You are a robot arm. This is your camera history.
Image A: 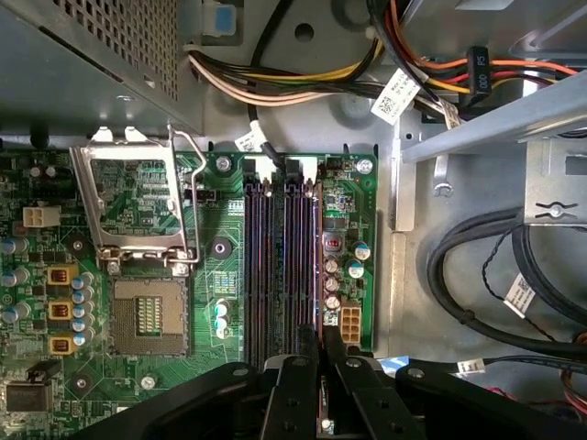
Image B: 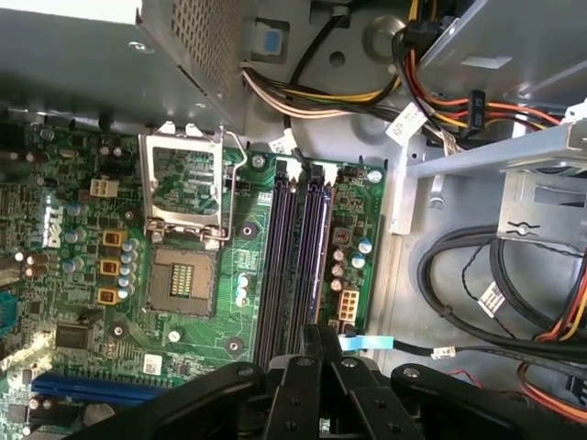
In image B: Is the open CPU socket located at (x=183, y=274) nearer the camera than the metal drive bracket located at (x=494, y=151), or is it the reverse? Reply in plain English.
The metal drive bracket is the nearer one.

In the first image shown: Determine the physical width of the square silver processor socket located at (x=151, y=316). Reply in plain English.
About 4.0 cm.

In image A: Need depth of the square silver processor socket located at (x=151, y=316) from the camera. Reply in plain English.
Its depth is about 19.0 cm.

